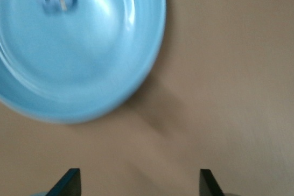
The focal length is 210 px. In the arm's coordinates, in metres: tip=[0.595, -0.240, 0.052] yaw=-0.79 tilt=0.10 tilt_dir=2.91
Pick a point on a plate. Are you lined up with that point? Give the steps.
Plate: pixel (87, 62)
Spot straight below the gripper: (147, 153)
Offset right in the picture ≈ -0.056 m
Offset up in the picture ≈ 0.095 m
Picture right, in the arm's axes = (cos(yaw), sin(yaw)) = (cos(-0.79), sin(-0.79)) = (0.704, -0.710)
Picture up, in the arm's axes = (-sin(yaw), cos(yaw)) = (0.710, 0.704)
Move = offset right × picture right + offset up × picture up = -0.056 × (0.704, -0.710) + 0.095 × (0.710, 0.704) = (0.028, 0.107) m
Target = tip + move = (0.595, -0.240) + (0.028, 0.107) = (0.623, -0.133) m
Distance to move = √(0.028² + 0.107²) = 0.111 m
Lined up (within 0.02 m)? 0.111 ≥ 0.02, so no
